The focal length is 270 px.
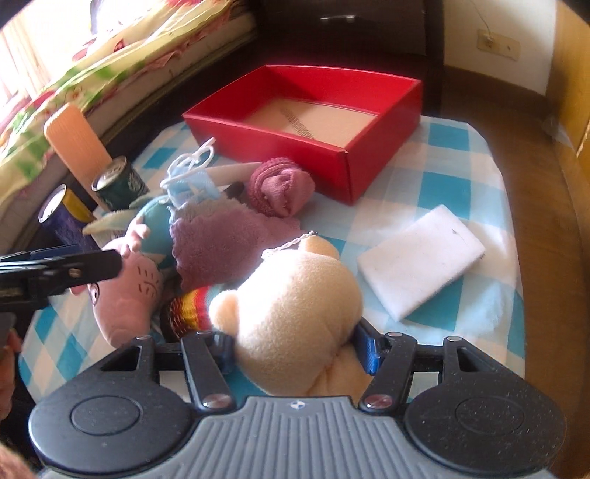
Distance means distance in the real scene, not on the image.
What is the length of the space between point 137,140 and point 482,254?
2.014 feet

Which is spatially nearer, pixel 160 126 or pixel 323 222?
pixel 323 222

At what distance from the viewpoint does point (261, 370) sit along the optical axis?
3.81 inches

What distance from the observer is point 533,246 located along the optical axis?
0.45 m

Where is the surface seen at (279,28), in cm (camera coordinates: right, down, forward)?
(-5.2, -67.2, 60.4)

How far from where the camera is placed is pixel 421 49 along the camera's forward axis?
1.627ft

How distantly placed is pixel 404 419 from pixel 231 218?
0.19 m

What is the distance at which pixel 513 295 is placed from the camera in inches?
7.17

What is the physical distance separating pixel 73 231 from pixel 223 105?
0.29 meters

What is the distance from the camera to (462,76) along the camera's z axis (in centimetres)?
75.5

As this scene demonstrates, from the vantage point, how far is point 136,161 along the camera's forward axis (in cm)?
44.0

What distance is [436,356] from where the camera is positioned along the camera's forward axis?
0.259 feet

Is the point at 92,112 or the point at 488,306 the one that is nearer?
the point at 488,306

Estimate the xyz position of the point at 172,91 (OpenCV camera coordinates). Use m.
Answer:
(-0.286, -0.379, 0.503)

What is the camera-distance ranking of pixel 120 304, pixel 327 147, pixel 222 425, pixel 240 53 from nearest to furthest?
pixel 222 425 < pixel 120 304 < pixel 327 147 < pixel 240 53

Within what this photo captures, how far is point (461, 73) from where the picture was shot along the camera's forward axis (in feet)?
2.46

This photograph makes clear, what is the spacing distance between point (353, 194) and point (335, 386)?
0.632 ft
